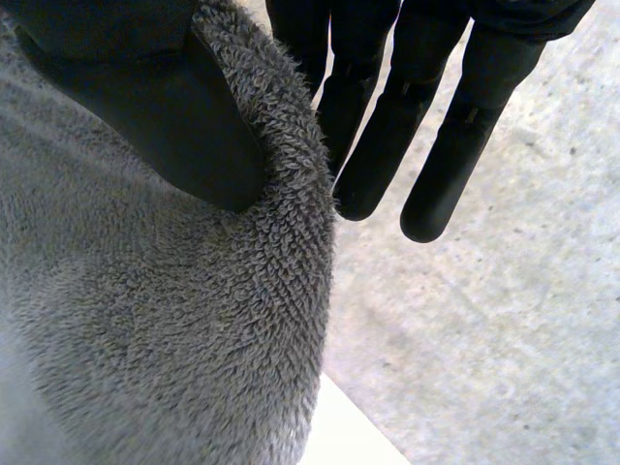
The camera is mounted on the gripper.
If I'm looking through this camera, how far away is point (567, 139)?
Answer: 61.7 cm
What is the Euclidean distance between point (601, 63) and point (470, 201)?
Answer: 28.7 cm
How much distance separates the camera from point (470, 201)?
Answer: 66.7 cm
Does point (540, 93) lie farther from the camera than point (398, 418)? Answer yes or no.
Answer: no
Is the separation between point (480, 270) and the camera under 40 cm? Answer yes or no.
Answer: no
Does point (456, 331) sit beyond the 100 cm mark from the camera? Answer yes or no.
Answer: no
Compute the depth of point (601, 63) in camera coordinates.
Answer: 59.9 cm
